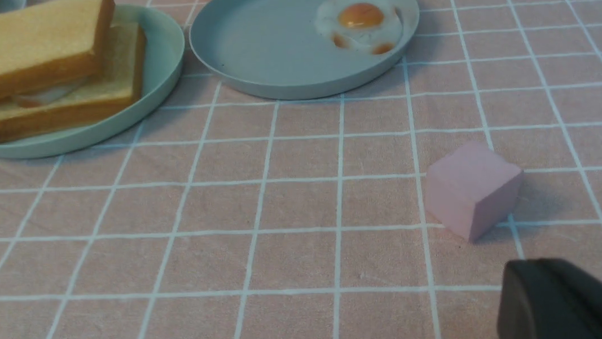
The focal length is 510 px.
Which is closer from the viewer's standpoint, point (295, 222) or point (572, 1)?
point (295, 222)

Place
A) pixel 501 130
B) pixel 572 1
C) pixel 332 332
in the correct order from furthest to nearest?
pixel 572 1, pixel 501 130, pixel 332 332

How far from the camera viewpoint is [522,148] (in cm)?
31.6

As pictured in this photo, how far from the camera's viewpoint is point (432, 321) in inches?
9.56

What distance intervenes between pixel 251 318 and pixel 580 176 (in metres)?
0.206

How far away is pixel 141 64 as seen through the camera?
16.61 inches

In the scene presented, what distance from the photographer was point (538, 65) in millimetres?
372

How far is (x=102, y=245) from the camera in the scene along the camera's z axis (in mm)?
305

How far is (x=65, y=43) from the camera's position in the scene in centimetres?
37.7

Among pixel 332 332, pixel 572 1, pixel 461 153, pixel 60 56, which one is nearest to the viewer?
pixel 332 332

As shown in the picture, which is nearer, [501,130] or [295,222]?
[295,222]

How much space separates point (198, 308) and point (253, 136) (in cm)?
13.2

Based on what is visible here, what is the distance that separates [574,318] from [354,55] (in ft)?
1.126

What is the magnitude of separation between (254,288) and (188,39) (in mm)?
272

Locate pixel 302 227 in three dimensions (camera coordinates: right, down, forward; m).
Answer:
(0.001, 0.033, 0.294)

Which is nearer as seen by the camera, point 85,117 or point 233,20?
point 85,117

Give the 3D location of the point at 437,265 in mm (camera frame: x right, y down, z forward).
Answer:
(72, 50, 264)

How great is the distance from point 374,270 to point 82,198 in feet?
0.630

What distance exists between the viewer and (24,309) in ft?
0.920

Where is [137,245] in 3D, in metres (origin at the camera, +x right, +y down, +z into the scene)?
(-0.094, 0.044, 0.301)

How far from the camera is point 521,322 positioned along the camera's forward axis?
0.087 m

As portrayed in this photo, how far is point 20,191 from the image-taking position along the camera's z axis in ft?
1.135

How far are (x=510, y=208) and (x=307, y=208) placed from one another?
115 mm
